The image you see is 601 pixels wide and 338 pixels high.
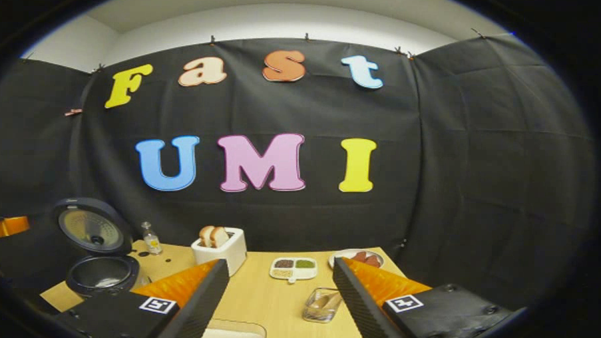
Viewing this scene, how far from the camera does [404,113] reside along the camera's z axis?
86.0 centimetres

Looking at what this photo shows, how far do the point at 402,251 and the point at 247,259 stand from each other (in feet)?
2.702

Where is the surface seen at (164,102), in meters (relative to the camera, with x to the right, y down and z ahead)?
(-0.632, -0.396, 0.740)

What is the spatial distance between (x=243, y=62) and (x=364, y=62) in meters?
0.579

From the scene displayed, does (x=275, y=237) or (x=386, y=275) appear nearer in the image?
(x=386, y=275)

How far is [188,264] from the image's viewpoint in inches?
24.38

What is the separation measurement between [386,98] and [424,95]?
0.918ft

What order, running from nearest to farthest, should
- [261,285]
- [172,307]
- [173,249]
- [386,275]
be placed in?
[172,307] < [386,275] < [261,285] < [173,249]

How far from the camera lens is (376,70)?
32.63 inches

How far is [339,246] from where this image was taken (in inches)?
34.54

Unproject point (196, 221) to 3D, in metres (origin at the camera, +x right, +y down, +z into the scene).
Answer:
(-0.477, 0.262, 0.805)

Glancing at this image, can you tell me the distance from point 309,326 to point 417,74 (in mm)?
1341

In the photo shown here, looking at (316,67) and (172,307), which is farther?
(316,67)

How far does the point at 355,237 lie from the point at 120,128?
4.540 feet

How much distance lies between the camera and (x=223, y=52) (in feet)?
2.444

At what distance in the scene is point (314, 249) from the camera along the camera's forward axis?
34.01 inches

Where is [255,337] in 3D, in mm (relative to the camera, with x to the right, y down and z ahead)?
(-91, 436, 286)

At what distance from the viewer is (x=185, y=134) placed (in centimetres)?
77.3

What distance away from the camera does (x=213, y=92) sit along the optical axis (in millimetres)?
769

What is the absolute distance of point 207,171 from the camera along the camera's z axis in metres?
0.796

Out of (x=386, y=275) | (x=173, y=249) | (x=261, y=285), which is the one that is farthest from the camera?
(x=173, y=249)

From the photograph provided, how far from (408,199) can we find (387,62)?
82.7 centimetres

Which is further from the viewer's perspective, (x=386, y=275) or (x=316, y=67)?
(x=316, y=67)
